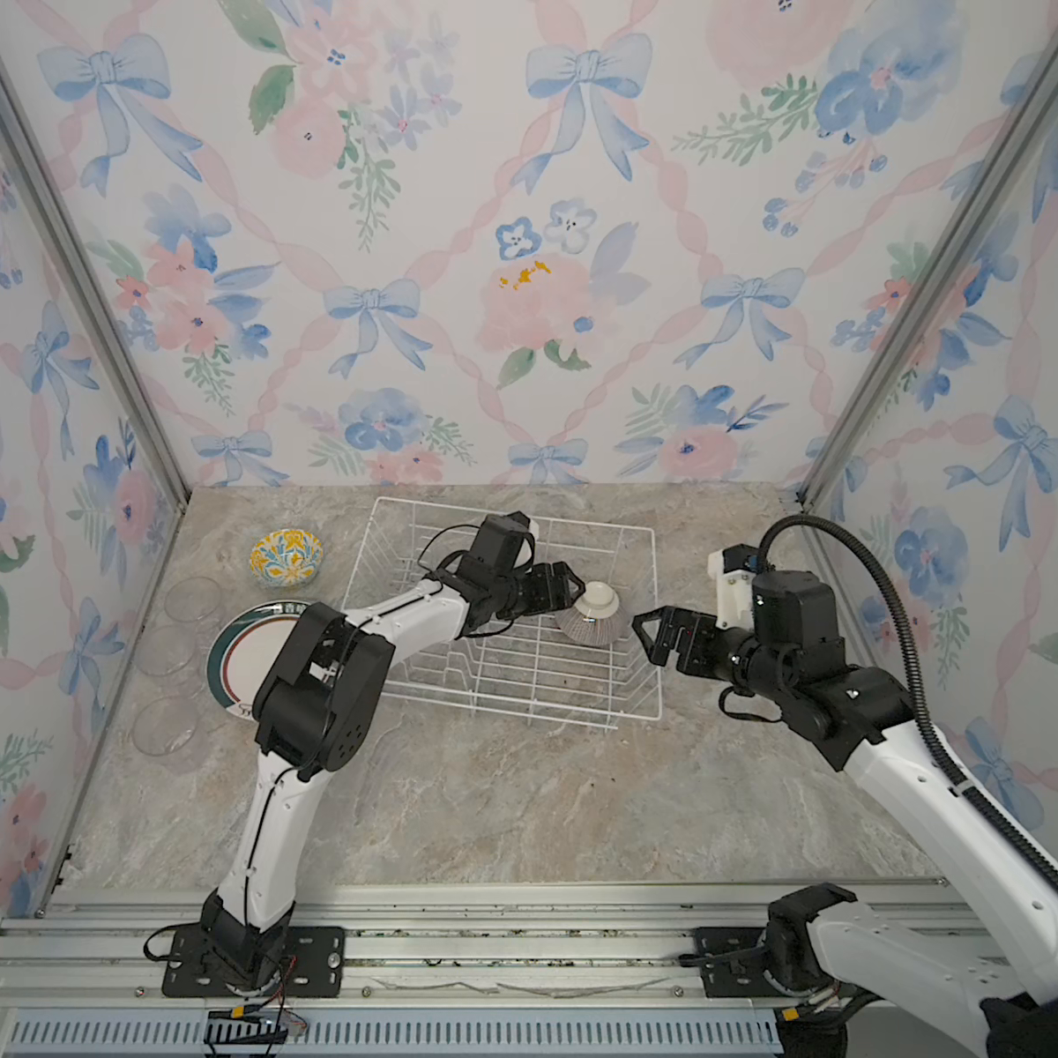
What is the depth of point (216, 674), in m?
0.94
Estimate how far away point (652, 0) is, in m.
0.71
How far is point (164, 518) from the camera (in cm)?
122.5
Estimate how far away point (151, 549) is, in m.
1.18
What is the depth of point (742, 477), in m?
1.24
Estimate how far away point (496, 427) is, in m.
1.15
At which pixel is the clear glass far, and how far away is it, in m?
(191, 600), 1.063 m
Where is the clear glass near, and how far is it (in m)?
(502, 703), 0.872 m
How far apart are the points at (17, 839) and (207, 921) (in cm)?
32.8
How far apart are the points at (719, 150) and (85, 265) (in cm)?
84.7
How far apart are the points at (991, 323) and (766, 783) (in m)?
0.67
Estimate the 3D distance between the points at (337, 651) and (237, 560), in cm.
57.9
